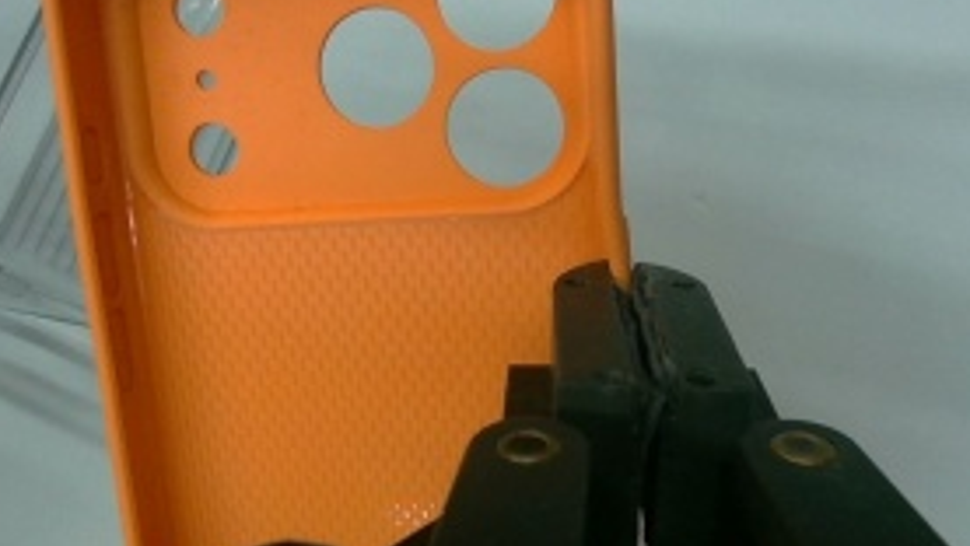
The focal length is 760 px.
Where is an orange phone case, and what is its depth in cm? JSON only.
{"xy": [320, 278], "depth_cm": 10.2}
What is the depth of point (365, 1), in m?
0.096
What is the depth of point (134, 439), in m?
0.101
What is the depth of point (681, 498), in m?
0.073
